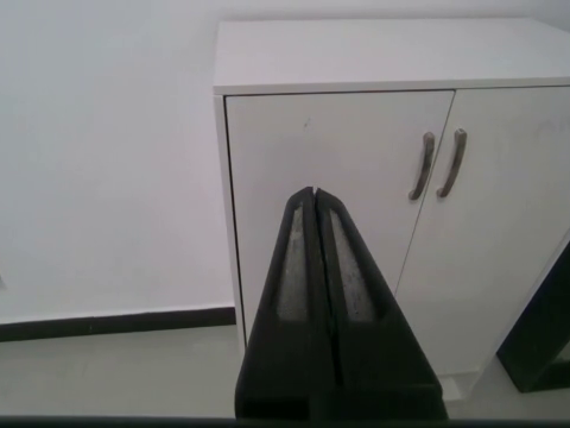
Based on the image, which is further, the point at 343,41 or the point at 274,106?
the point at 343,41

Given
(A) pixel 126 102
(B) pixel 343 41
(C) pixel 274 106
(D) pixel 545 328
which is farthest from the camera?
(D) pixel 545 328

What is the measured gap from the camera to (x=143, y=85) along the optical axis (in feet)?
2.008

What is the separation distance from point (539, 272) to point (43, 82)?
81.7 centimetres

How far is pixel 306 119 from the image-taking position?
39.2cm

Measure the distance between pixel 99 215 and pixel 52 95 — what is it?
0.240 metres

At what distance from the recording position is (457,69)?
16.15 inches

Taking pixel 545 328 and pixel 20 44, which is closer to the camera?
pixel 20 44

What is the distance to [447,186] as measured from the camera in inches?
18.33

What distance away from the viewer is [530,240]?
1.812 feet

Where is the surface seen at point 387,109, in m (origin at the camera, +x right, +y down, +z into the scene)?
(0.105, -0.106, 0.399)

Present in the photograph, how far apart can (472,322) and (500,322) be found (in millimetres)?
54

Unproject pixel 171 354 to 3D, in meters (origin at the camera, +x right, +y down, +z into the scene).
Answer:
(-0.275, 0.341, 0.934)

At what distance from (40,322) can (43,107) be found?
558mm

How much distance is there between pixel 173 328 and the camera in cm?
98.0

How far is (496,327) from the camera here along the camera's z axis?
0.684m

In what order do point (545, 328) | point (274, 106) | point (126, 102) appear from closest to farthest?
1. point (274, 106)
2. point (126, 102)
3. point (545, 328)

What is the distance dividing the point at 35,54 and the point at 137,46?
5.80 inches

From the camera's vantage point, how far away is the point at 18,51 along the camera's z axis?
56.1 cm

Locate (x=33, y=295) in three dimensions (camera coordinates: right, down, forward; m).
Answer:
(-0.568, 0.184, 0.867)

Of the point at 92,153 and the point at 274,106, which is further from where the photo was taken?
the point at 92,153

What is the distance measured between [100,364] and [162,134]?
59.8 centimetres

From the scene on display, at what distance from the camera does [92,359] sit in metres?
0.920
